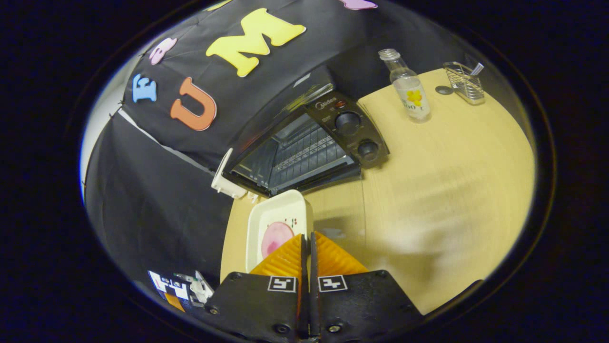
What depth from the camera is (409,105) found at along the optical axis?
22.4 centimetres

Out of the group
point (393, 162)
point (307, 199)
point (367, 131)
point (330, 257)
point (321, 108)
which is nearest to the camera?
point (330, 257)

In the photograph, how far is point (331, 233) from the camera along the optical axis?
0.280 m

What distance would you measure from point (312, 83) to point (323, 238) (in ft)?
0.842

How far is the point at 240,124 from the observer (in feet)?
1.937

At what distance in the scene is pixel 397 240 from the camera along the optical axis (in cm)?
18.8

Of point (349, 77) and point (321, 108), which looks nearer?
point (321, 108)

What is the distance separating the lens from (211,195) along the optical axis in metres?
0.909

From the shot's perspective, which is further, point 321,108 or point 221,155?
point 221,155

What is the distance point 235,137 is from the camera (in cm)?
63.8

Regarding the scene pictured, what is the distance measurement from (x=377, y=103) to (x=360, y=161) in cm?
26.0

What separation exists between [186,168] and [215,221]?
52.0 centimetres

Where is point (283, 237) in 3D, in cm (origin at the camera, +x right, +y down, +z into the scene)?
(-2.7, 8.9, 17.4)

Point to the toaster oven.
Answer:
[304, 147]

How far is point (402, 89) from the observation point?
0.196 m

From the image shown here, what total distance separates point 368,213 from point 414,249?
0.377 ft

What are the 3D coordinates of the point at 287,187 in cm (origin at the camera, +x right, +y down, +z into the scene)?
(-4.6, 3.7, 37.9)

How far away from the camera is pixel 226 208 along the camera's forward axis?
1.016 meters
